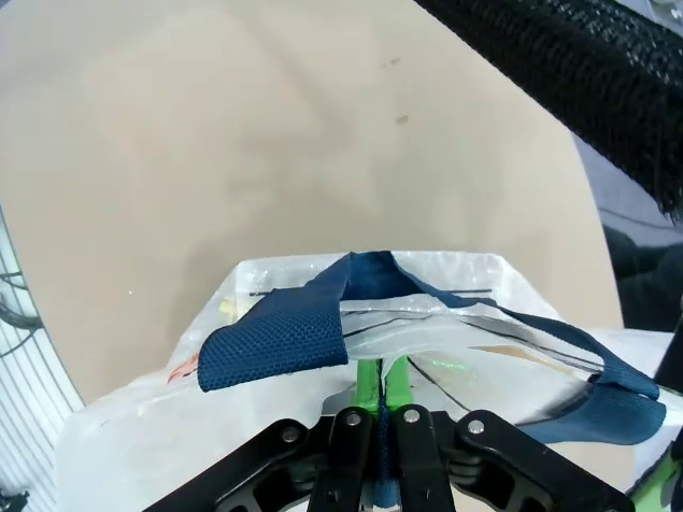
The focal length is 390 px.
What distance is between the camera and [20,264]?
11.86 inches

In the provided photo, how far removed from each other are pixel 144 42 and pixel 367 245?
0.980ft

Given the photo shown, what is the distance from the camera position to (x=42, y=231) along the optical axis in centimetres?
30.4

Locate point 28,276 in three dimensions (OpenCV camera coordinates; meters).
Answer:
(-0.315, 0.019, 0.303)

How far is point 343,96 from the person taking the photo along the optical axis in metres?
0.34

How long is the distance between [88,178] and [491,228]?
396 millimetres

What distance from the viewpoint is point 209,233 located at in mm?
334

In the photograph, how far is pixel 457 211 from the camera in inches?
14.48

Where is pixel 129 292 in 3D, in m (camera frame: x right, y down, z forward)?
(-0.196, 0.033, 0.325)

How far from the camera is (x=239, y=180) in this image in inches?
13.21

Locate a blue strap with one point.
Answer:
[288,337]

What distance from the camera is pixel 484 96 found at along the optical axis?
0.36 m

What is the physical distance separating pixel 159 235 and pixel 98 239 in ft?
0.21

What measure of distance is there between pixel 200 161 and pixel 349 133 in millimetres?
137

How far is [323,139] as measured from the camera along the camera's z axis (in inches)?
13.56
